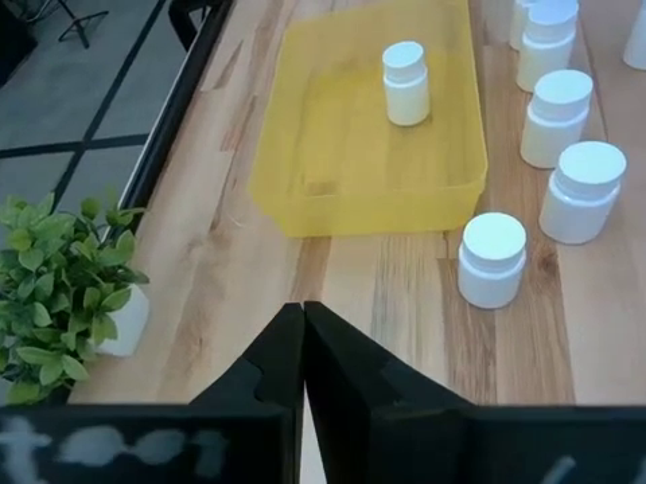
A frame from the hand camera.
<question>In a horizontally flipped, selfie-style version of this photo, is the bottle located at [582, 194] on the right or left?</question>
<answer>Left</answer>
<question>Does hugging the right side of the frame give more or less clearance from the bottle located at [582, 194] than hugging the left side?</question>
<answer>Less</answer>
